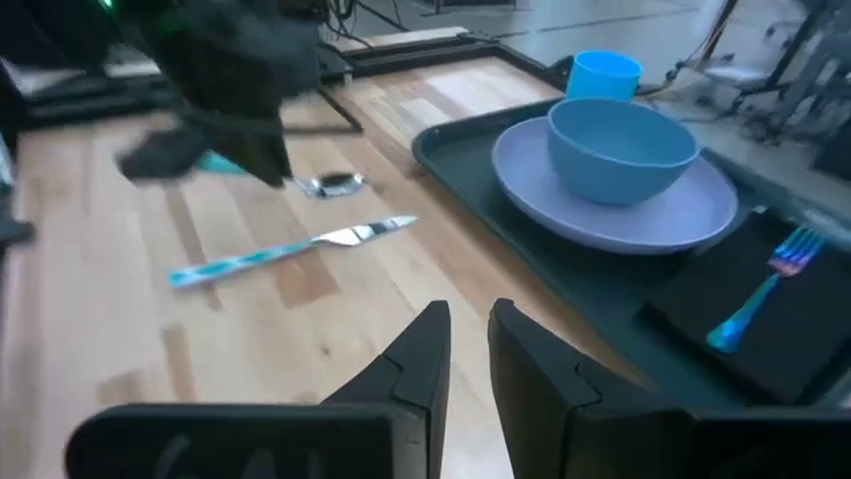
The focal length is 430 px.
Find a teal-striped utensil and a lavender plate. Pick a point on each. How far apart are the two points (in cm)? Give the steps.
Teal-striped utensil: pixel (350, 237), depth ~ 41.1 cm
Lavender plate: pixel (660, 226), depth ~ 43.0 cm
Difference in the image plane ~ 30.7 cm
Depth difference = 43.0 - 41.1 = 1.9 cm
Total distance = sqrt(difference in the image plane**2 + depth difference**2) = sqrt(30.7**2 + 1.9**2) = 30.8 cm
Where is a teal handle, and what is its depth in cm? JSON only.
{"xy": [190, 277], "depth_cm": 35.0}
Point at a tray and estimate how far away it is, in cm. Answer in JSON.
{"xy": [604, 281], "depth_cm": 38.8}
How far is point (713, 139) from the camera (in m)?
2.60
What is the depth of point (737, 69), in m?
3.15
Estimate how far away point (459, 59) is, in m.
0.79
